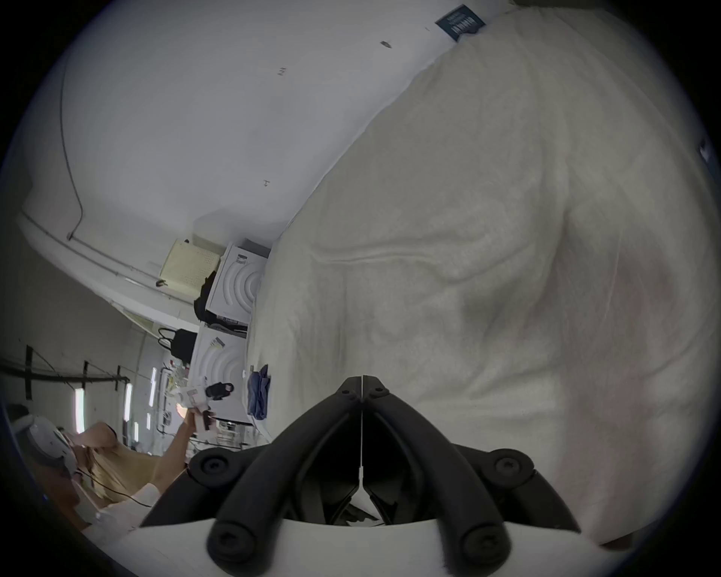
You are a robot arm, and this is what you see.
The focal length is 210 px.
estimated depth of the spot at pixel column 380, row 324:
0.309 metres
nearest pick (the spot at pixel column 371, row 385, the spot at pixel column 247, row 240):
the spot at pixel column 371, row 385
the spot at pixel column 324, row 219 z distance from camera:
0.658 metres
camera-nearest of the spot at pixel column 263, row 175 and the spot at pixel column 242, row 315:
the spot at pixel column 263, row 175
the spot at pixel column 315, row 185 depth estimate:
1.139 metres
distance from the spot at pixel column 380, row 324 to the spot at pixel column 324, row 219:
0.469 metres
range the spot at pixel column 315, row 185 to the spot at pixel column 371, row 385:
1.257 metres
